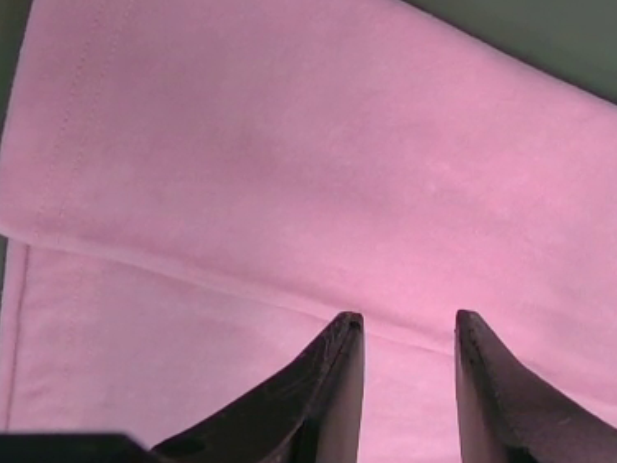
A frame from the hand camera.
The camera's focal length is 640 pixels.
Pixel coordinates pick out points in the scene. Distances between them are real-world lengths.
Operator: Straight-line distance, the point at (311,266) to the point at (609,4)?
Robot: approx. 13.6cm
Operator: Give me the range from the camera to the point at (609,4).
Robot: approx. 20.7cm
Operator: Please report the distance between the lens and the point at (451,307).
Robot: approx. 24.3cm
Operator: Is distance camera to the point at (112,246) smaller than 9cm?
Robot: nope
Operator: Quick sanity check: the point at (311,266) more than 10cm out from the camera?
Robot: yep
